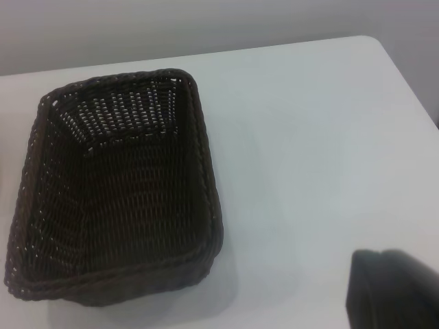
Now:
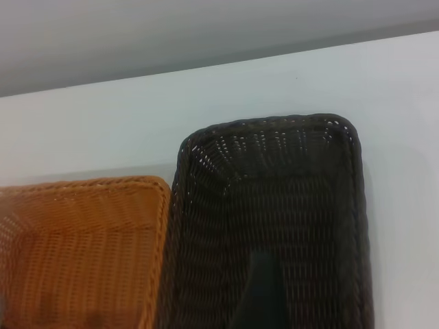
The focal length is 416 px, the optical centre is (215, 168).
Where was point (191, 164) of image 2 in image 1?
[51, 113]
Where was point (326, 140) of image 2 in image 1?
[171, 93]
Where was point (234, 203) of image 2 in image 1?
[94, 160]
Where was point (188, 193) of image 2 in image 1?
[49, 136]
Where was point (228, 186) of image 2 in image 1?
[87, 148]
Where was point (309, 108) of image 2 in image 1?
hidden
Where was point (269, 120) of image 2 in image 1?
[125, 74]
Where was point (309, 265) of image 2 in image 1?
[165, 196]
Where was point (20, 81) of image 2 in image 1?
out of view
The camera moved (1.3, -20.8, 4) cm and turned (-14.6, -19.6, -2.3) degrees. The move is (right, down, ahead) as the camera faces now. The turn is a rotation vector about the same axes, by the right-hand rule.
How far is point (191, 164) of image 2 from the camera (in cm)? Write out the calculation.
Same point in image 1: (51, 113)
Lens distortion: small
Without the rotation = (51, 113) rotated by (14.6, 19.6, 2.3) degrees = (201, 2)
Disparity in y = 2 - 164 = -162 px
Pixels from centre = 2 - 168 = -166 px
Depth = (focal length * move down - pixels from centre * move ahead) / disparity = (416 * (-20.8) - (-166) * 4) / (-162) = (-8652.8 - (-664)) / (-162) = -7988.8 / (-162) = 49.3 cm
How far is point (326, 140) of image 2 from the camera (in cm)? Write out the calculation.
Same point in image 1: (171, 93)
Lens distortion: small
Without the rotation = (171, 93) rotated by (14.6, 19.6, 2.3) degrees = (324, -28)
Disparity in y = -28 - 140 = -168 px
Pixels from centre = -28 - 168 = -196 px
Depth = (focal length * move down - pixels from centre * move ahead) / disparity = (416 * (-20.8) - (-196) * 4) / (-168) = (-8652.8 - (-784)) / (-168) = -7868.8 / (-168) = 46.8 cm
